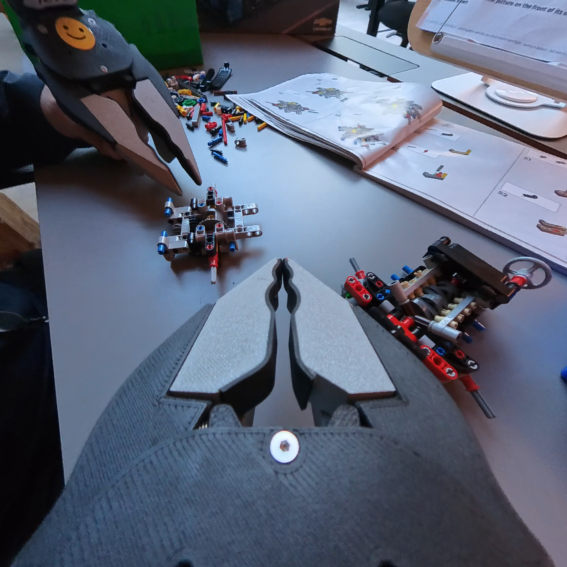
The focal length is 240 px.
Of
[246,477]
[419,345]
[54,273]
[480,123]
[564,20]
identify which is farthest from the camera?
[480,123]

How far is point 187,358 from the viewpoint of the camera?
73 millimetres

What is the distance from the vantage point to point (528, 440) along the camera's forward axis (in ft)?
0.47

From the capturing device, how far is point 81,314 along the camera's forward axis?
188mm

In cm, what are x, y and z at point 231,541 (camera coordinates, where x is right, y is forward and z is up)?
(-0.8, 3.8, -4.1)

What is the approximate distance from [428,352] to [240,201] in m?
0.22

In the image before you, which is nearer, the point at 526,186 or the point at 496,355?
the point at 496,355

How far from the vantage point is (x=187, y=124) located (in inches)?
13.61

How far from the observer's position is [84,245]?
8.91 inches

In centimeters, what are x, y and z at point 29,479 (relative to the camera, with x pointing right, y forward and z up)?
(-21.2, 19.9, -16.4)

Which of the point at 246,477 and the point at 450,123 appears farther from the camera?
the point at 450,123

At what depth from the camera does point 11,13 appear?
339 millimetres

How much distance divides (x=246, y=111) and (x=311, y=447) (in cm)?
44.1

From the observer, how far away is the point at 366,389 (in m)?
0.07

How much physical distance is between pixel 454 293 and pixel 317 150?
252mm

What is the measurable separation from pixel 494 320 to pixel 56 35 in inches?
16.53

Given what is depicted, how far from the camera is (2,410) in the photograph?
0.606 ft

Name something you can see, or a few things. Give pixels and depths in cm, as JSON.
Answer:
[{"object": "bigger model", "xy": [444, 310], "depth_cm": 15.8}]
